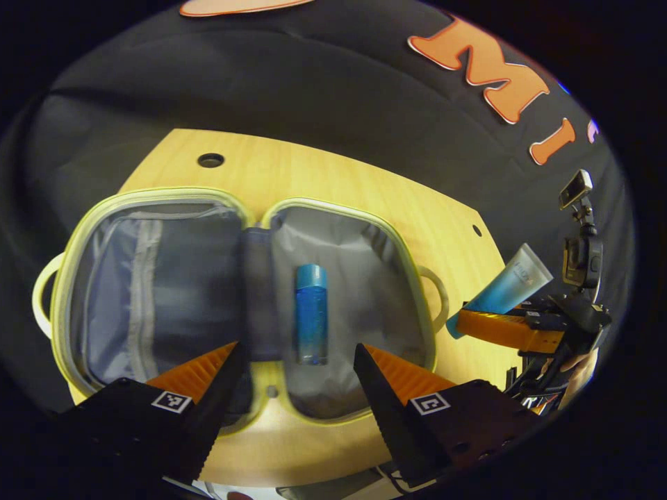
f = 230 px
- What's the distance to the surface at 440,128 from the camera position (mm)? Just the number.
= 416
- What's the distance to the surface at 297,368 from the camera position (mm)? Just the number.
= 236
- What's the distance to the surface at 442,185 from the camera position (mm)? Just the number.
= 672
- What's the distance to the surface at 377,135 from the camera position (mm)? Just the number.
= 468
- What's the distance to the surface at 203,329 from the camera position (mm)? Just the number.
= 184
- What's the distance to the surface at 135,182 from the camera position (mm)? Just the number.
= 267
